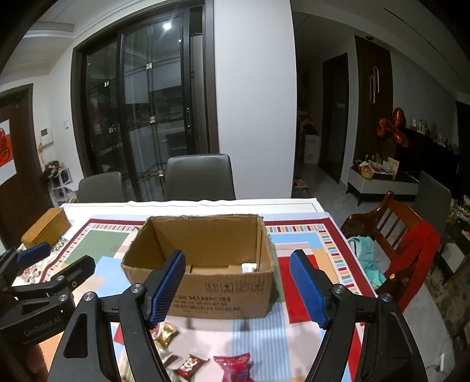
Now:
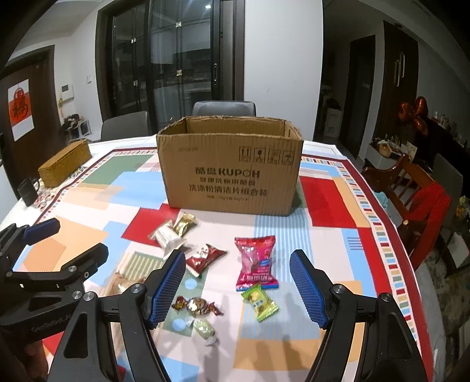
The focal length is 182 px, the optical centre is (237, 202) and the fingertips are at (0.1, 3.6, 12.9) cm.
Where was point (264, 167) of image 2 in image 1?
[234, 294]
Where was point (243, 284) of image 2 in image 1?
out of view
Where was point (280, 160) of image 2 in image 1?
[250, 289]
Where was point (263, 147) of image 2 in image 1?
[230, 282]
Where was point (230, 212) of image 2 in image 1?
[208, 318]
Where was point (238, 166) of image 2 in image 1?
[207, 295]
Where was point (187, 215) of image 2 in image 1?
[169, 325]
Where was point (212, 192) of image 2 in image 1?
[188, 308]
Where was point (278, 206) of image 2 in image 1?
[253, 312]
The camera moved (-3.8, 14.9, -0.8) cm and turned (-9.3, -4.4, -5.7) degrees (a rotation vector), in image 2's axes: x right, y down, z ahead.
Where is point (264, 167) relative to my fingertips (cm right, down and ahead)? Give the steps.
Match in image 1: (234, 294)
Lens distortion: too large to triangulate
Depth ≈ 27.1 cm
Right of the camera = (x - centre x) · depth / focal length = (264 - 237) · 27.1 / 182 = 4.0 cm
Down from the camera = (y - centre y) · depth / focal length = (167 - 202) · 27.1 / 182 = -5.2 cm
From the fingertips = (right, down, depth) - fingertips = (4.0, -5.2, 27.1) - (0.1, 3.6, 12.9) = (3.9, -8.8, 14.2) cm
Would closing now pinch that exact spot? no
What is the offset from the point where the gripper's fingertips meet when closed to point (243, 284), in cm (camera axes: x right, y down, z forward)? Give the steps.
Match in image 1: out of view, so can't triangulate
Depth ≈ 22.7 cm
Right of the camera ≈ 0.7 cm
Down from the camera ≈ 11.0 cm
From the fingertips = (right, down, depth) - fingertips = (0.7, 11.0, 22.7) - (0.1, 3.6, 12.9) = (0.6, 7.4, 9.8) cm
Would closing now pinch that exact spot? no
